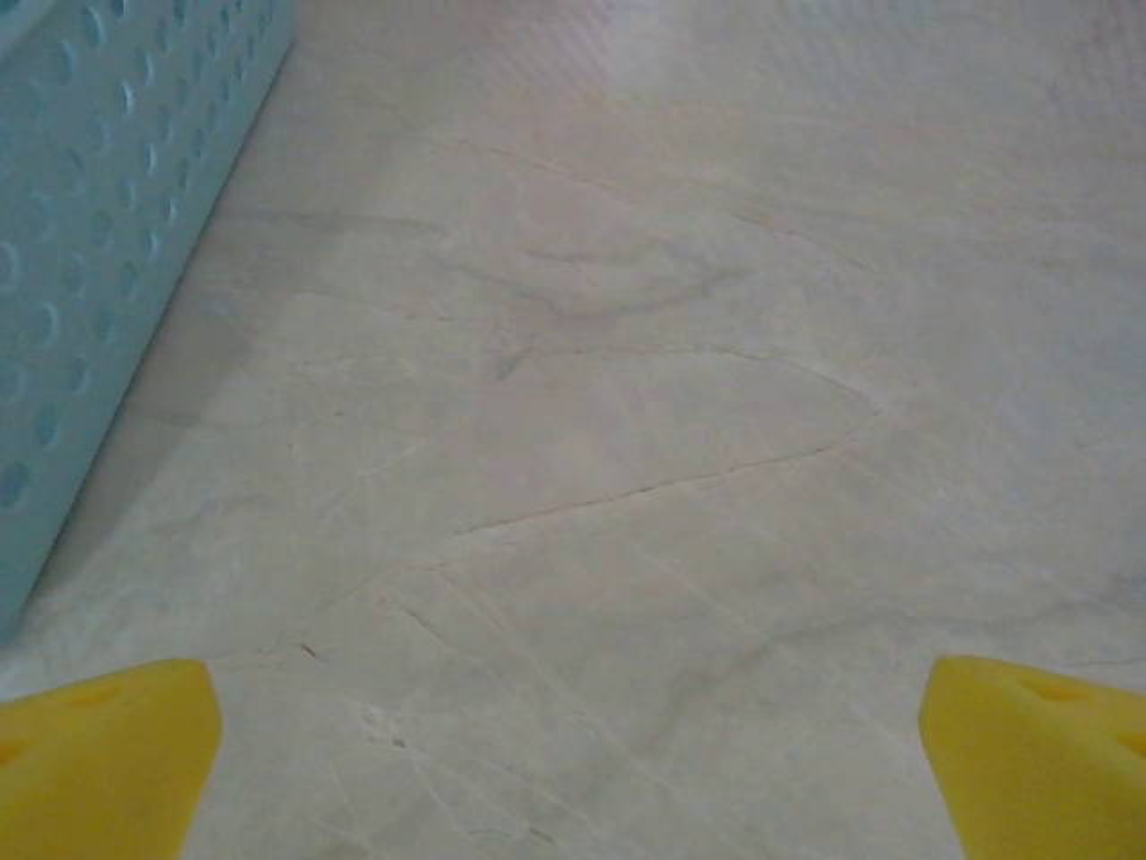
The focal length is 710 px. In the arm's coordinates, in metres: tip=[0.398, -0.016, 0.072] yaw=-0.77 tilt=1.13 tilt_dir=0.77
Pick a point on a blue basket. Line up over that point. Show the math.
Blue basket: at (129, 97)
Where the gripper would land: (549, 786)
Error right in the picture ~ -0.102 m
Error up in the picture ~ 0.134 m
Picture right, in the arm's axes = (cos(yaw), sin(yaw)) = (cos(-0.77), sin(-0.77)) = (0.718, -0.696)
Picture up, in the arm's axes = (-sin(yaw), cos(yaw)) = (0.696, 0.718)
Move = error right * picture right + error up * picture up = -0.102 * (0.718, -0.696) + 0.134 * (0.696, 0.718) = (0.020, 0.167) m
Goal = tip + move = (0.398, -0.016) + (0.020, 0.167) = (0.418, 0.151) m
Distance to move = sqrt(0.020**2 + 0.167**2) = 0.168 m
Lined up already (within 0.02 m)? 0.168 >= 0.02, so no
